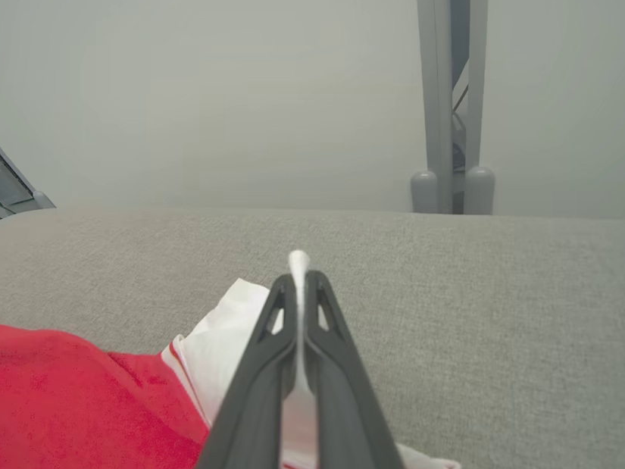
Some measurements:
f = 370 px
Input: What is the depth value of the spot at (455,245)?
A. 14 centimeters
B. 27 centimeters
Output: B
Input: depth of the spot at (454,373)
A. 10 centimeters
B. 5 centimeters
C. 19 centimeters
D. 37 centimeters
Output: C
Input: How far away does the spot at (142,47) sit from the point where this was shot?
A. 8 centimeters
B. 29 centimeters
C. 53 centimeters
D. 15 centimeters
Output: C
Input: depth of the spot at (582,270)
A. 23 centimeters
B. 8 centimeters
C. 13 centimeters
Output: A
